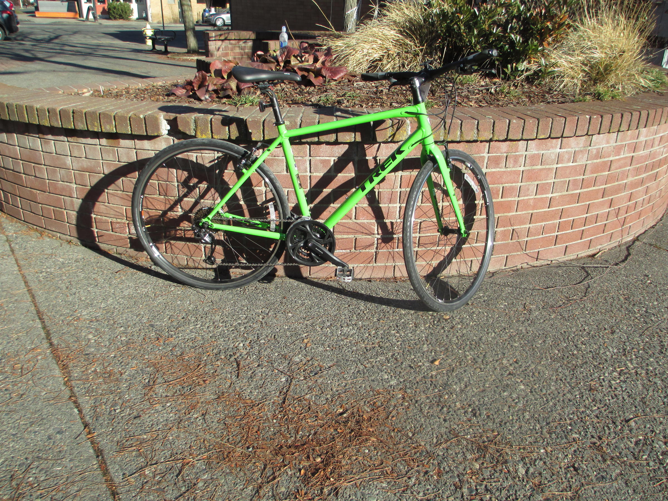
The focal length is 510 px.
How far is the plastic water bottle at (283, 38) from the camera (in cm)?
584.4
